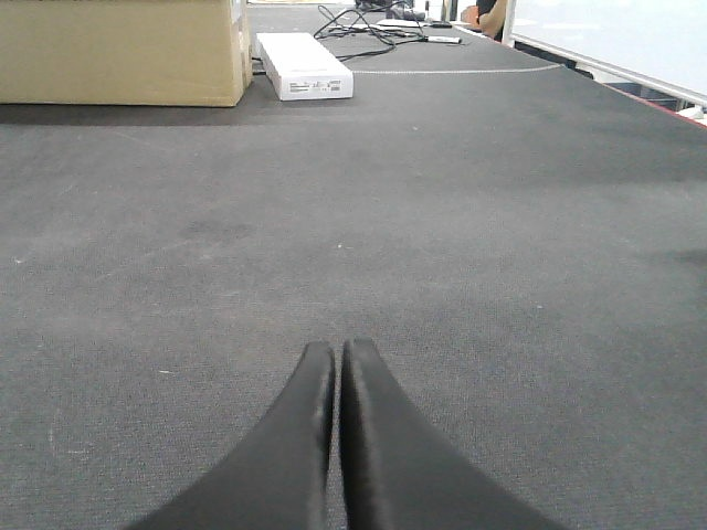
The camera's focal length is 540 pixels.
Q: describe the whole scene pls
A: The camera looks along a dark fabric-covered surface that is mostly clear, with two dark gripper fingers coming in from the bottom. At the far end there's a cardboard box on the left, a white box beside it and a tangle of black cables. A white panel runs along the upper right, and part of a person shows at the top.
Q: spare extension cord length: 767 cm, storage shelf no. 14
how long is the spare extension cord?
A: 767 cm
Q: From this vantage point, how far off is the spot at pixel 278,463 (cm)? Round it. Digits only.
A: 7
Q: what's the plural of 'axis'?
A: axes
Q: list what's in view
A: A dark cloth-covered surface, a cardboard box, a white box, tangled black cables, a white panel, part of a person and two dark gripper fingers.
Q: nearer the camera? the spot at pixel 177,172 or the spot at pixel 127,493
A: spot at pixel 127,493
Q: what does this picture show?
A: A gripper's view over a mostly empty dark surface, with boxes and cables toward the far end.
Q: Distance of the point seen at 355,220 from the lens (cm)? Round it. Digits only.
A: 57
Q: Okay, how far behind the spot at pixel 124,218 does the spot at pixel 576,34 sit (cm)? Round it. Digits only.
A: 77
